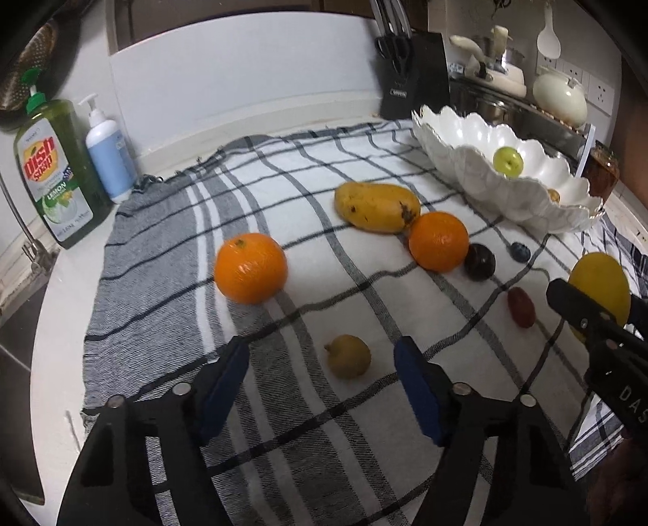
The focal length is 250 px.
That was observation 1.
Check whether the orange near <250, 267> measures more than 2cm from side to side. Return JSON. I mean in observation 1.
{"value": true}
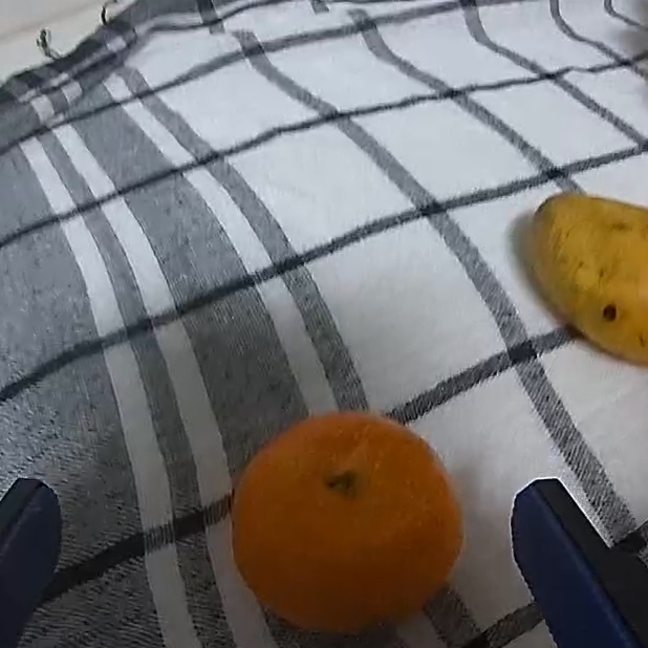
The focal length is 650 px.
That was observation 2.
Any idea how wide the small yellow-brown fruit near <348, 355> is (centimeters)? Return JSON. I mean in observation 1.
{"value_cm": 2.2}
